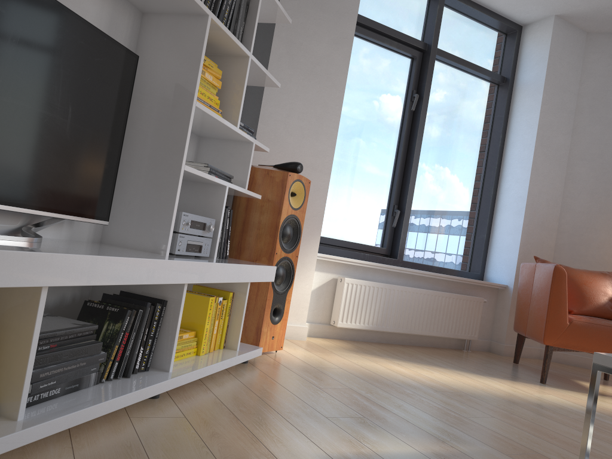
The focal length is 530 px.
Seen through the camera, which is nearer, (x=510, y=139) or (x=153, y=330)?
(x=153, y=330)

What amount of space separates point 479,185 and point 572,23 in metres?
1.63

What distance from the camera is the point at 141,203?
2043 millimetres

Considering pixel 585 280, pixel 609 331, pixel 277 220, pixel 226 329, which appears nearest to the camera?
pixel 226 329

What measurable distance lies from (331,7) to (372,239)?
182 centimetres

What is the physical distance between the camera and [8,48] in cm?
142

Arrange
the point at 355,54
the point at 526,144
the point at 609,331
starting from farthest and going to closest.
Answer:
the point at 526,144, the point at 355,54, the point at 609,331

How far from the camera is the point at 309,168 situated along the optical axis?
3.58m

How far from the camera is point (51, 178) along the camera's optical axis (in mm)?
1629

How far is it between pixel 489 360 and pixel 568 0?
3.01 metres

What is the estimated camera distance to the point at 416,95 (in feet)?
14.5

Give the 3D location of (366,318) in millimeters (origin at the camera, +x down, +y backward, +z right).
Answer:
(653, -3898, 446)

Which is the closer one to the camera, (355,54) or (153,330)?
(153,330)

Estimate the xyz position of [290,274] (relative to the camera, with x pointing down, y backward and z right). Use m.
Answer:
(0.26, -3.00, -0.09)

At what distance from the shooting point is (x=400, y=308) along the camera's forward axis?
159 inches

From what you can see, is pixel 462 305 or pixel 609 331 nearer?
pixel 609 331

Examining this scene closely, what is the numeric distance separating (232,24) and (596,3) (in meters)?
3.51

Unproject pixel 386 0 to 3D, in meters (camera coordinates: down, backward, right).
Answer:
(-1.88, -4.37, 0.66)

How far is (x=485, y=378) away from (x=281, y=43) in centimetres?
251

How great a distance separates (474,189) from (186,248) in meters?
3.48

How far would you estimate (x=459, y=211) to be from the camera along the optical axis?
4840 mm

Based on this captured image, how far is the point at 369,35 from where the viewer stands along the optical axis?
4.25 metres

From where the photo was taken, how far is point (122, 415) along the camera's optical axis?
5.44 feet
